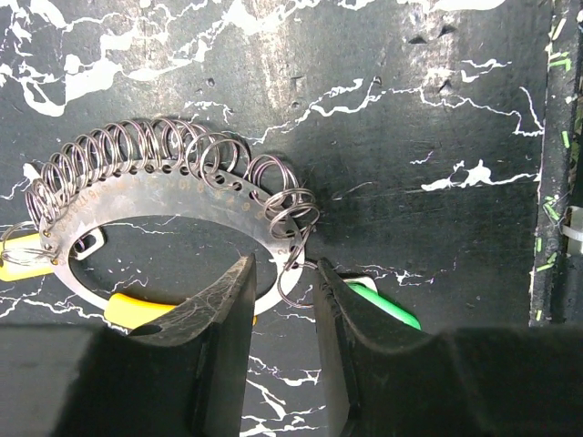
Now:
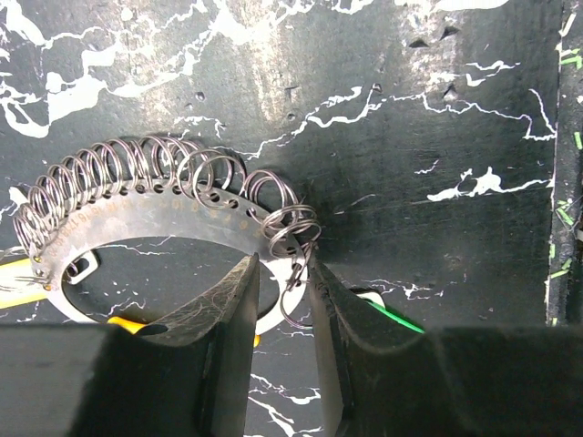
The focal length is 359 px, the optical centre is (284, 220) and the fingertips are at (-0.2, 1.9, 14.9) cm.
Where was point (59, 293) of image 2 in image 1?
[66, 268]
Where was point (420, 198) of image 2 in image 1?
[414, 187]
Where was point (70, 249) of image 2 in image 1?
[79, 225]
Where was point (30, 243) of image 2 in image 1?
[41, 218]
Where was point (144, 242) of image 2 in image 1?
[150, 221]
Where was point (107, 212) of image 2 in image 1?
[117, 190]
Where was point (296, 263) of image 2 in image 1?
[294, 246]
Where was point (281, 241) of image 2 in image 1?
[281, 224]
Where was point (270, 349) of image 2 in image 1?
[265, 330]
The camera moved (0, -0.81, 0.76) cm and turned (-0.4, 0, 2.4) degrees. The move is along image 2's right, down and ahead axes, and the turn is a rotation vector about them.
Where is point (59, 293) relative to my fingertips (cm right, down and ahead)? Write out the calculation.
In image 1: (66, 268)
Lens distortion: small
With the camera's turn undone = (66, 268) rotated by (0.4, 0, -2.4) degrees = (68, 275)
Shift in y = 275 - 293 = -18 px
Pixels from centre = 275 - 220 = 55 px
Depth = (focal length * move down - pixels from centre * move ahead) / shift = (359 * (-0.81) - 55 * 0.76) / (-18) = (-290.79 - 41.8) / (-18) = -332.59 / (-18) = 18.5 cm
Right of the camera ~ -11.8 cm
Down from the camera ~ 3.8 cm
Offset = (right, down, depth) - fingertips = (-11.8, 3.8, 18.5) - (-0.2, 1.9, 14.9) = (-11.6, 1.9, 3.6) cm
Between the fingers? no
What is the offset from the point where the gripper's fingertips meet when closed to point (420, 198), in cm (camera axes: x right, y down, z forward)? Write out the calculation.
In image 1: (414, 187)
Lens distortion: small
With the camera's turn undone = (414, 187) rotated by (0.4, 0, -2.4) degrees = (413, 179)
Shift in y = 179 - 198 = -19 px
Pixels from centre = 179 - 220 = -41 px
Depth = (focal length * move down - pixels from centre * move ahead) / shift = (359 * (-0.81) - (-41) * 0.76) / (-19) = (-290.79 - (-31.16)) / (-19) = -259.63 / (-19) = 13.7 cm
Right of the camera = (x - centre x) * depth / focal length = (420 - 284) * 13.7 / 359 = 5.2 cm
Down from the camera = (y - centre y) * depth / focal length = (198 - 220) * 13.7 / 359 = -0.8 cm
Offset = (right, down, depth) - fingertips = (5.2, -0.8, 13.7) - (-0.2, 1.9, 14.9) = (5.4, -2.7, -1.2) cm
Between the fingers? no
